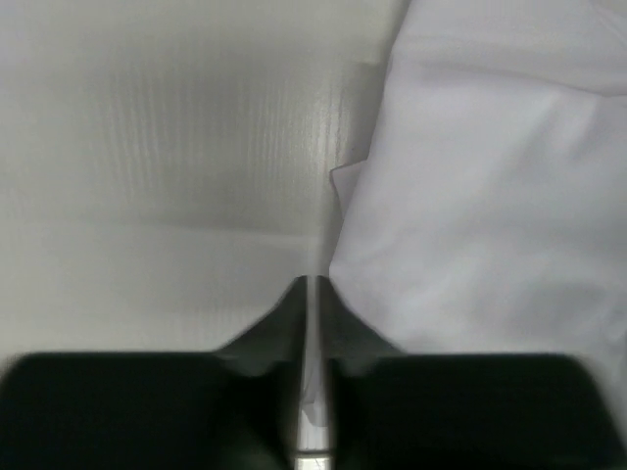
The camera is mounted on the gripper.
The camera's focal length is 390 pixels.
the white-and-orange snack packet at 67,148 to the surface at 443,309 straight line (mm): Not visible
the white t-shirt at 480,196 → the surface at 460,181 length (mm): 11
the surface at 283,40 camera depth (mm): 153
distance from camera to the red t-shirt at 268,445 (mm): Not in this picture
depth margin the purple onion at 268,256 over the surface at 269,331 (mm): Not in the image
